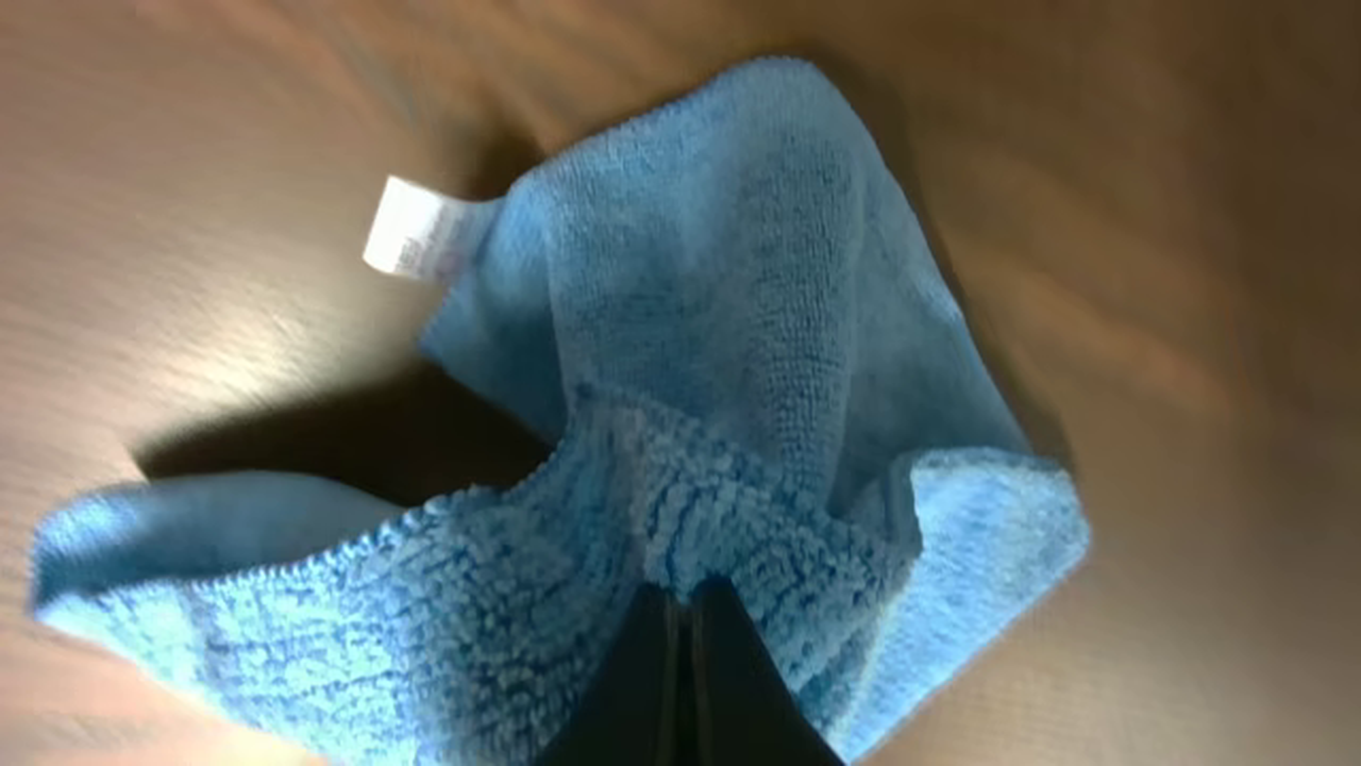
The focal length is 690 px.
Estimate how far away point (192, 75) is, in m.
0.16
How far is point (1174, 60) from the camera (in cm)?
19.3
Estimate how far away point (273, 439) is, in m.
0.19
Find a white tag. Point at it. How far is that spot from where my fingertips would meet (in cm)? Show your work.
Where the fingertips would meet: pixel (672, 633), depth ≈ 9.5 cm
White tag: pixel (409, 228), depth ≈ 17.6 cm
Forward = object depth - fingertip depth = 17.6 - 9.5 = 8.1 cm
Right of the fingertips ≈ -6.8 cm
Down from the fingertips ≈ -7.4 cm
Distance = √(forward² + right² + down²) = √(8.1² + (-6.8)² + (-7.4)²) = 12.9 cm
